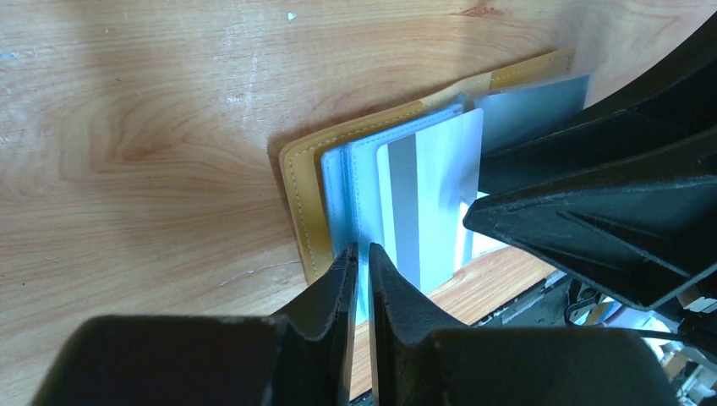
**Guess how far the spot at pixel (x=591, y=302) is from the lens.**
about 34.9 cm

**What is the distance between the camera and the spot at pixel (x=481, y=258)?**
about 22.8 cm

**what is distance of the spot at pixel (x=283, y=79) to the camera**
about 11.3 cm

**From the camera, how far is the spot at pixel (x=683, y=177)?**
about 11.2 cm

